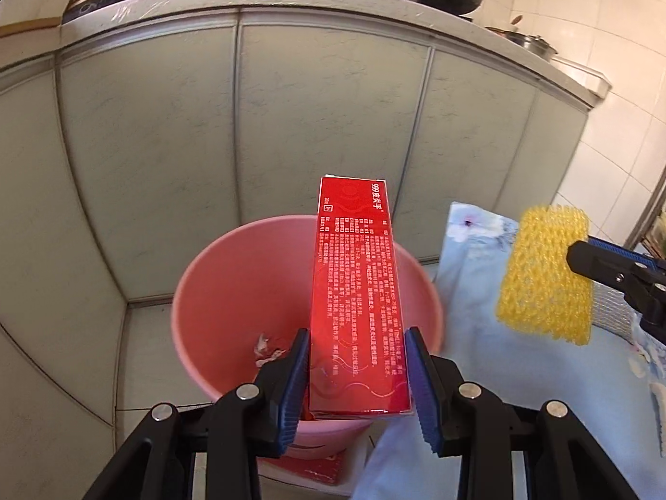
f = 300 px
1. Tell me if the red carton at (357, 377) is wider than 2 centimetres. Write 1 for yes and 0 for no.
1
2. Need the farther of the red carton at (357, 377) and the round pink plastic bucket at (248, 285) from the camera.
The round pink plastic bucket.
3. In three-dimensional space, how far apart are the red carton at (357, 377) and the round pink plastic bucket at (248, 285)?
9.5 inches.
